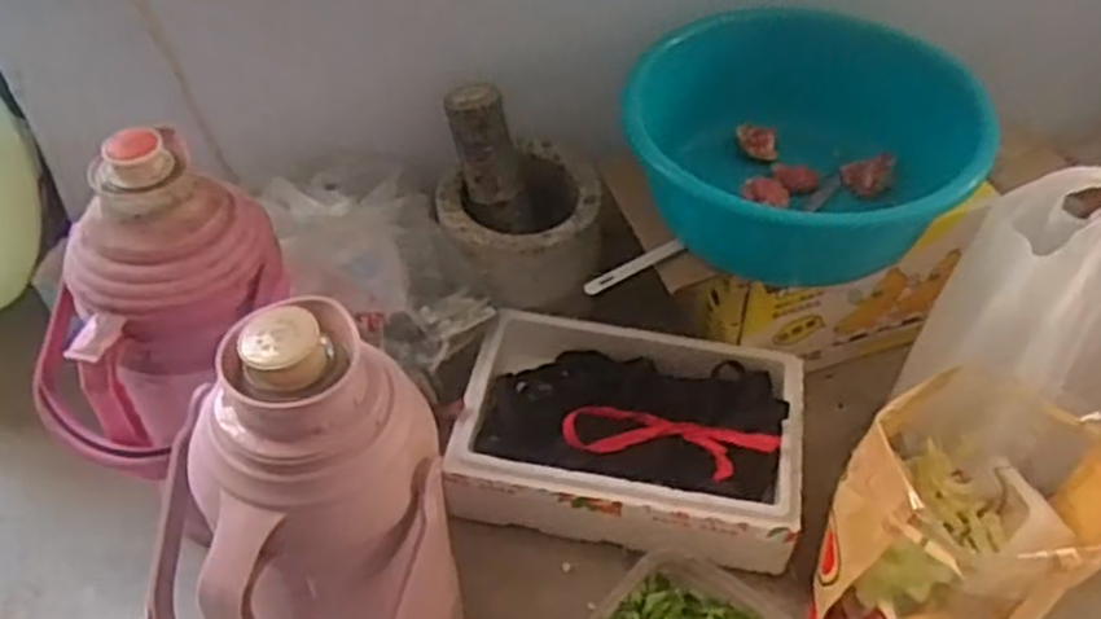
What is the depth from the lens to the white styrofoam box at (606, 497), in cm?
89.3
